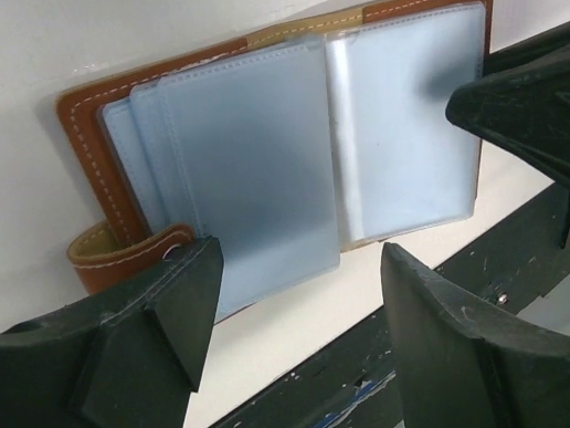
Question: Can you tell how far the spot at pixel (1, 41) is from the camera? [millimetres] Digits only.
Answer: 105

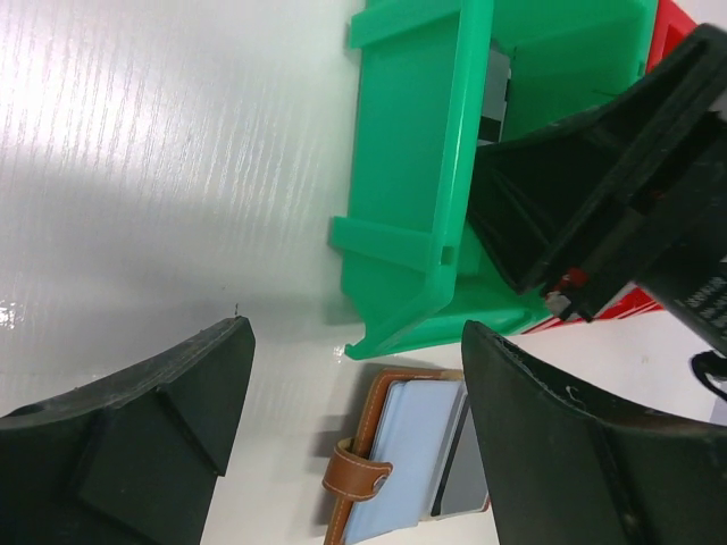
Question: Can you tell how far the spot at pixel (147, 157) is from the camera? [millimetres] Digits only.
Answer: 166

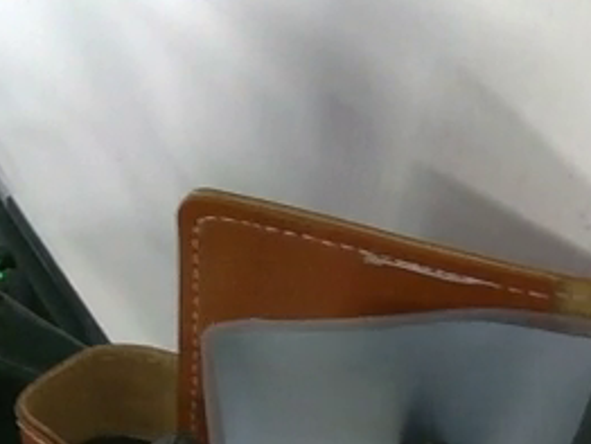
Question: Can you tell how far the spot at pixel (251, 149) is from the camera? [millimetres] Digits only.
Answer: 213

